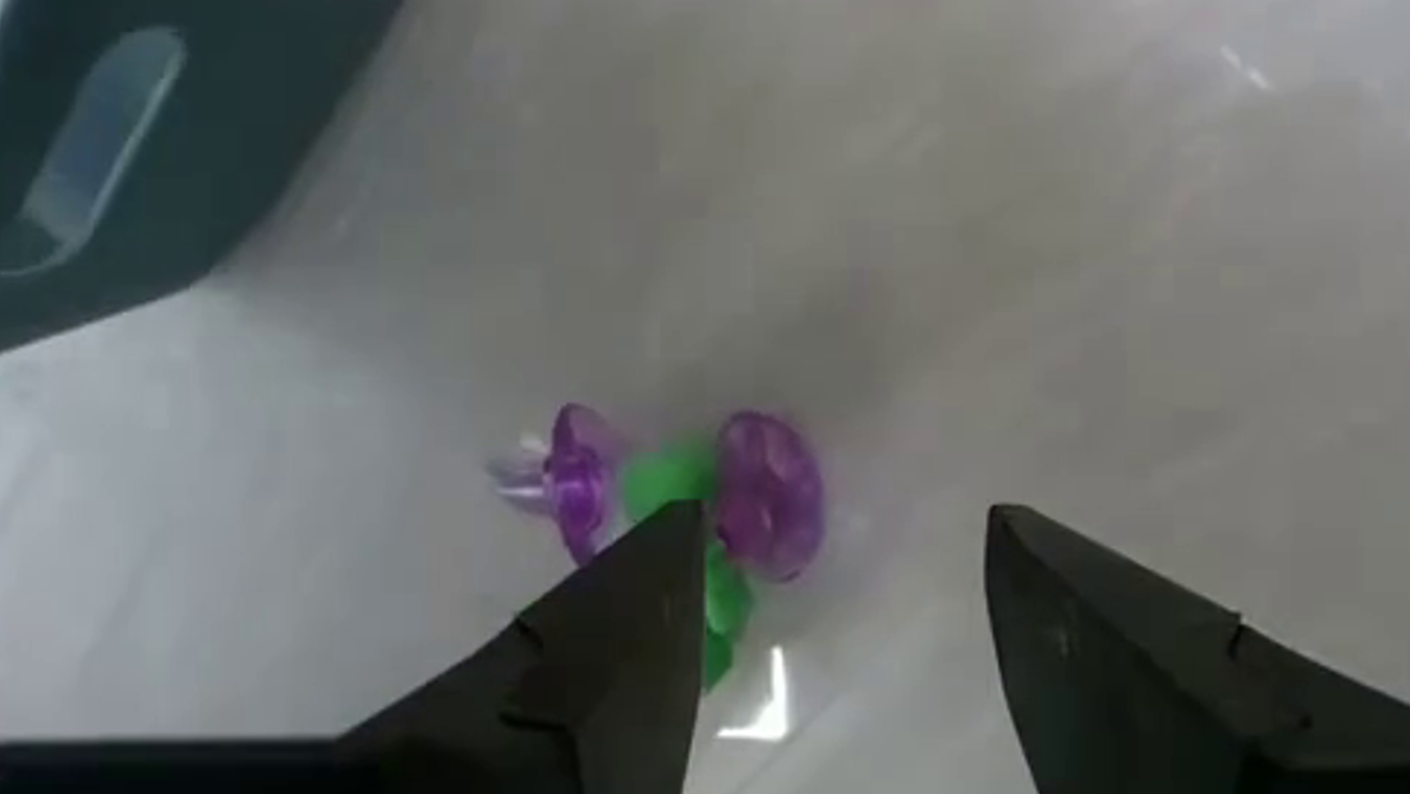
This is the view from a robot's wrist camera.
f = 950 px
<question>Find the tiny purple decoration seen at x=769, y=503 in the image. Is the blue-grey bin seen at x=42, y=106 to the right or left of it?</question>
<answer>Left.</answer>
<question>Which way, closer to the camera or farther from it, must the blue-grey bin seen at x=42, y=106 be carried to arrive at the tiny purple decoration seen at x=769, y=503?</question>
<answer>Farther.</answer>
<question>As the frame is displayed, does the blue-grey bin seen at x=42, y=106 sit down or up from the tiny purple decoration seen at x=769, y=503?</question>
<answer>Up.</answer>
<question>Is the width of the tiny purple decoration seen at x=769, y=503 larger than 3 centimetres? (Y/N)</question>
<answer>N.</answer>
